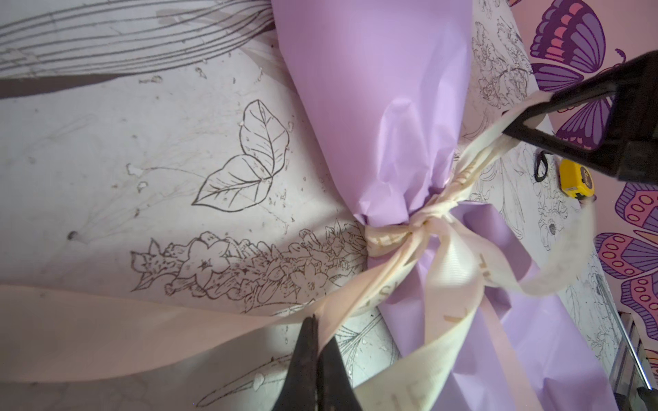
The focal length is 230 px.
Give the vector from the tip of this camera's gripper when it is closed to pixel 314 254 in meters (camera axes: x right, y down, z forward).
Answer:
(0.000, -0.023, 0.036)

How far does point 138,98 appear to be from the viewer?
10.3cm

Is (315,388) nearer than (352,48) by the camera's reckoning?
Yes

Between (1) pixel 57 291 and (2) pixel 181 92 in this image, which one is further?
(2) pixel 181 92

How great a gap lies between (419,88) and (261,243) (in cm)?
9.7

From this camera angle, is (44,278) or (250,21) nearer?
(44,278)

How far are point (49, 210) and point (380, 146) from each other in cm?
12.6

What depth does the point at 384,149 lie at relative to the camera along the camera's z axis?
0.099 m

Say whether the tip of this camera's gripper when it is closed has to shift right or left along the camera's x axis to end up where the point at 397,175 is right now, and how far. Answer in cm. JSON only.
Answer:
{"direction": "right", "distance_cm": 3.9}

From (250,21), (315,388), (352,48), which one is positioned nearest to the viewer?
(315,388)

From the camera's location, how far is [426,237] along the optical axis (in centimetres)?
11.5

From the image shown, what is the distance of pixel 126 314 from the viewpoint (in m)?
0.086

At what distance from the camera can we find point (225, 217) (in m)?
0.111

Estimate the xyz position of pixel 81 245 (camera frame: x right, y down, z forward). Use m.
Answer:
(-0.086, 0.015, 0.084)

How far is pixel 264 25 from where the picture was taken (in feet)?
0.476

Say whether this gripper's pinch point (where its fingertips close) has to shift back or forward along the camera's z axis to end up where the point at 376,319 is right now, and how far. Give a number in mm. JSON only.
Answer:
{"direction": "forward", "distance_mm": 47}

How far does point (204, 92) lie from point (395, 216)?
0.114 metres

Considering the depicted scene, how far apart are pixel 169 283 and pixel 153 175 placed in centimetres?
4.3

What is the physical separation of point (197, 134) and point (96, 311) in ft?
0.251

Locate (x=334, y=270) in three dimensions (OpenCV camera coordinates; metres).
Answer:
(0.010, 0.038, 0.134)

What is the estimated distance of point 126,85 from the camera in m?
0.102

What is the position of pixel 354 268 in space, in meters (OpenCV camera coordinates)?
(0.024, 0.039, 0.141)

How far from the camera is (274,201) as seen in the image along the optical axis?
124mm

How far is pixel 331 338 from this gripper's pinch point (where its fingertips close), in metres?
0.018

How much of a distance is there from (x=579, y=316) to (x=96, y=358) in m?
0.479

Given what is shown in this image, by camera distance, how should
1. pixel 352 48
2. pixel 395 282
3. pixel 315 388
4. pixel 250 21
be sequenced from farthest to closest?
1. pixel 250 21
2. pixel 395 282
3. pixel 352 48
4. pixel 315 388

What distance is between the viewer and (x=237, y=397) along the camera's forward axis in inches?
3.87
